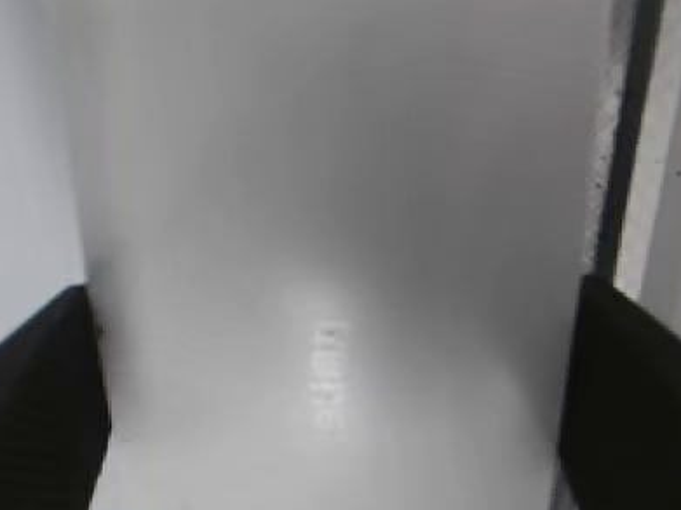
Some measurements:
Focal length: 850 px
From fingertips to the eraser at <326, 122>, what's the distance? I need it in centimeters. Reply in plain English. Measured from the fingertips, the eraser at <326, 122> is 3.8 cm away.
